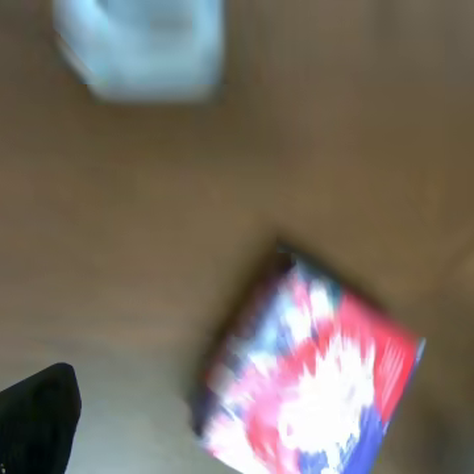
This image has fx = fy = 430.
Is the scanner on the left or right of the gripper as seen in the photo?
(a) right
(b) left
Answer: b
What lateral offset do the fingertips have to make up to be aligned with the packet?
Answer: Right: 1.9 cm
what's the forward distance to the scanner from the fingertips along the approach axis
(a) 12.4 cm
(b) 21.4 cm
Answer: b
